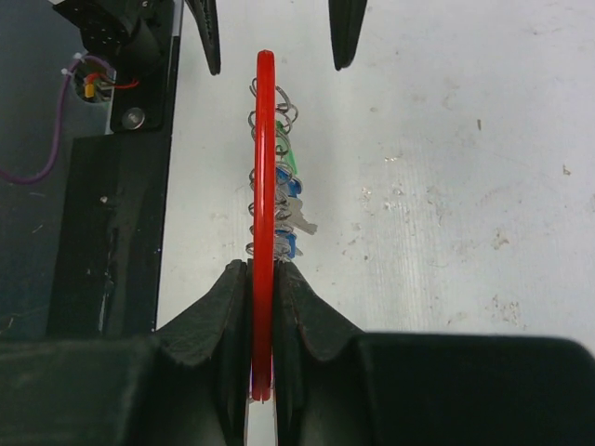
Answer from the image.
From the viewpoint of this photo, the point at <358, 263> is 41.4 centimetres away.
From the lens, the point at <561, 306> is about 38.0 centimetres away.
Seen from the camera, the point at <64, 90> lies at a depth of 52.1 centimetres.
